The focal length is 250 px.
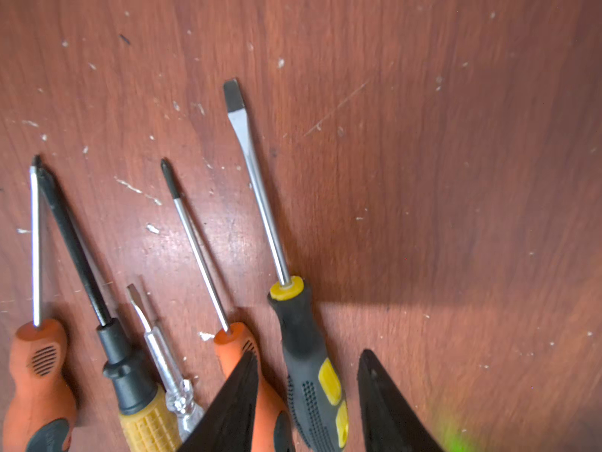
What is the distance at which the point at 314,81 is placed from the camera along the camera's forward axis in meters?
0.09

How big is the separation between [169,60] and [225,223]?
0.187 feet

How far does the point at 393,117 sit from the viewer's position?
0.09m

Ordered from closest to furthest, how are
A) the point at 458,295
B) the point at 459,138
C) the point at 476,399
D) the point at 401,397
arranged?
the point at 401,397
the point at 459,138
the point at 458,295
the point at 476,399

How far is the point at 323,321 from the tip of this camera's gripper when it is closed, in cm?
2.9

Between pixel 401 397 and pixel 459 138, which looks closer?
pixel 401 397

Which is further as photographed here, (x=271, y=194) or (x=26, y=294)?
(x=26, y=294)

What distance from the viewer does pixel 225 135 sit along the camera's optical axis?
0.09 m

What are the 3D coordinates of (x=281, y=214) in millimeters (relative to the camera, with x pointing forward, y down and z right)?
(104, -5, -8)

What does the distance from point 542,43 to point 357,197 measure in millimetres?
75

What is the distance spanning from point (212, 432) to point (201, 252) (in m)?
0.07

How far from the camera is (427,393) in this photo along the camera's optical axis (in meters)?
0.14

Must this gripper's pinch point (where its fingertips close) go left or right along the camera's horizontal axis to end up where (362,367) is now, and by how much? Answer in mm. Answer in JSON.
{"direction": "right", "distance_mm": 19}

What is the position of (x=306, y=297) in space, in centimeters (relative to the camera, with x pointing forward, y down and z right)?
(10.7, 2.8, 0.2)

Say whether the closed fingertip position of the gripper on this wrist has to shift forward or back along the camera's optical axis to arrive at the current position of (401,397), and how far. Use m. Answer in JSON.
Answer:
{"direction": "back", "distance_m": 0.026}

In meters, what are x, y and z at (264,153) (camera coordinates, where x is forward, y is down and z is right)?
(0.096, -0.026, -0.014)

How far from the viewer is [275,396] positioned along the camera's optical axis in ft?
0.44

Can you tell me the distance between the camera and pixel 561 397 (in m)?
0.13

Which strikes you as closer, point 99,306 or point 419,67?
point 419,67

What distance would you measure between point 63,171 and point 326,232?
106mm

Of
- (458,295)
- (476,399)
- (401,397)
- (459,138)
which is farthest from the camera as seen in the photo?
(476,399)

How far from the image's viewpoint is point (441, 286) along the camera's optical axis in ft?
0.37

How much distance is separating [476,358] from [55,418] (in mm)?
213

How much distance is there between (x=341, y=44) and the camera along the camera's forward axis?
0.270ft

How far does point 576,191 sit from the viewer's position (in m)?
0.10

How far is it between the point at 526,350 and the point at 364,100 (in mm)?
139

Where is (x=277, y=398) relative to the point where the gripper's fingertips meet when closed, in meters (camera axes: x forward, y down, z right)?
(0.040, 0.036, -0.014)
